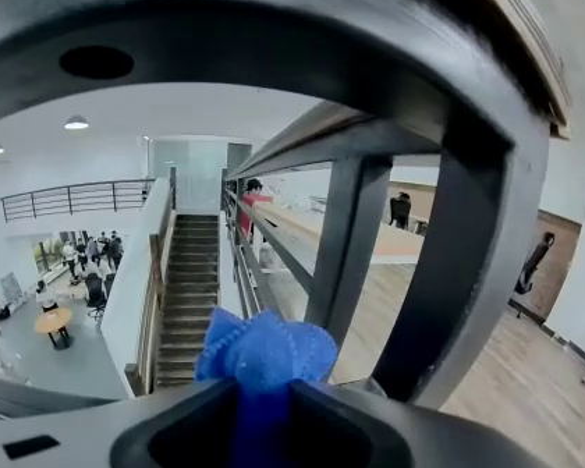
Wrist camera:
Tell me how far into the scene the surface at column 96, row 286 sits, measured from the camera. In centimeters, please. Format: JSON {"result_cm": 427.0}
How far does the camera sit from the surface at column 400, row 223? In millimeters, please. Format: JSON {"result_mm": 3606}
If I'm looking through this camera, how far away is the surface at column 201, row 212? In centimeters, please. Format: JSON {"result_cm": 567.1}
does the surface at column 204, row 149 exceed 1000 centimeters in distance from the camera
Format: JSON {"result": false}
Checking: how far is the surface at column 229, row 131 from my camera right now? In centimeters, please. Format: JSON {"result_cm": 539.2}
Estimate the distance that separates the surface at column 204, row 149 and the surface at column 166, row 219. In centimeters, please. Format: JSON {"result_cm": 344.2}
